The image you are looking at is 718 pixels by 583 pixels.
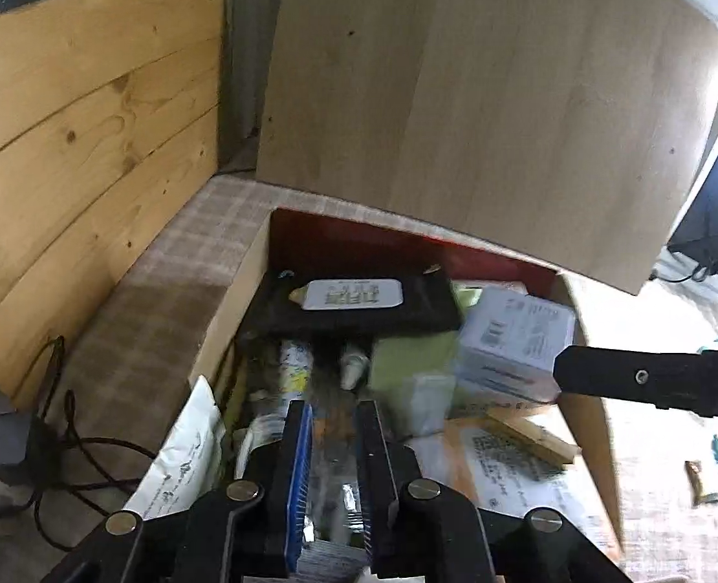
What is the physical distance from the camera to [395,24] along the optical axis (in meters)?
0.363

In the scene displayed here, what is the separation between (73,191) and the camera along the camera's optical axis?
249 mm

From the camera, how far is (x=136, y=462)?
222mm

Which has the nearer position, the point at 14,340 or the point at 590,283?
the point at 14,340

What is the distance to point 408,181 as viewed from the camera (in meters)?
0.456

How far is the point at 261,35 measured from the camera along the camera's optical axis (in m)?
0.409

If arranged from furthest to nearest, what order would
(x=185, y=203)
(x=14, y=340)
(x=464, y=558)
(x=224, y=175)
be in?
(x=224, y=175)
(x=185, y=203)
(x=14, y=340)
(x=464, y=558)

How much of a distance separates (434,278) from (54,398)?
313 millimetres

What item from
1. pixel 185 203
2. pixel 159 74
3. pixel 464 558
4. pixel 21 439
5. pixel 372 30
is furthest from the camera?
pixel 185 203

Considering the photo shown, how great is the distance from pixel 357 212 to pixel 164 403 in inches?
12.11

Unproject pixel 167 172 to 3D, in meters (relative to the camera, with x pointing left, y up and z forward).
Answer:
(0.204, 0.130, 0.380)

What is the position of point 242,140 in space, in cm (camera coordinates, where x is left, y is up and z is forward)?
(16.9, 22.6, 54.4)

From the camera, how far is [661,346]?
0.401m

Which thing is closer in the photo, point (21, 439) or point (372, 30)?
point (21, 439)

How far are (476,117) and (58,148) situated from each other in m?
0.406

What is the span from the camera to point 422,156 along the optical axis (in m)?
0.438

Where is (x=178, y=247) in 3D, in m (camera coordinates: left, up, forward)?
(0.186, 0.046, 0.381)

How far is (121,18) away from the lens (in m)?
0.232

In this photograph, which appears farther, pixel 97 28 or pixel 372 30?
pixel 372 30

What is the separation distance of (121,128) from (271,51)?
0.687 feet

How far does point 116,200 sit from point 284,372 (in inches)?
9.10

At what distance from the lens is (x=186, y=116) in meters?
0.387

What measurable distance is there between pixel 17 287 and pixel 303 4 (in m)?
0.404
